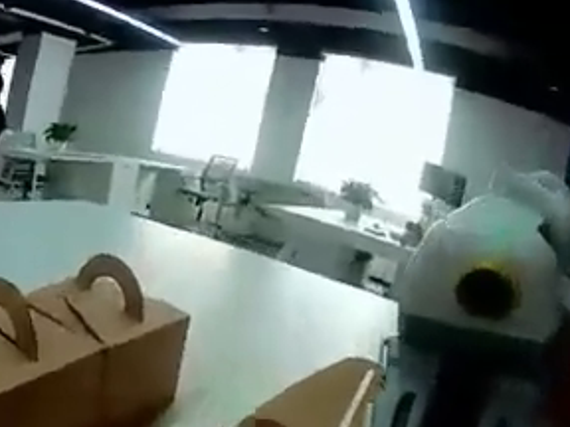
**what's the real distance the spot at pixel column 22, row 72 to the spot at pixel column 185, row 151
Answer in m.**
2.67 metres

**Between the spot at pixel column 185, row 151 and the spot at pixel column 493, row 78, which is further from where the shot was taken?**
The spot at pixel column 185, row 151

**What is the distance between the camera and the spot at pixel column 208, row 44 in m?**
4.93 metres

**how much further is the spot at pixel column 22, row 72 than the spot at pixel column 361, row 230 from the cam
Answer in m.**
2.34 metres

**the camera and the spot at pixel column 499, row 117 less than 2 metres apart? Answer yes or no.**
No

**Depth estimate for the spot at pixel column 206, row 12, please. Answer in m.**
4.07 metres

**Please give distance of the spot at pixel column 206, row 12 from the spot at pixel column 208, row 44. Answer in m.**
0.86 metres

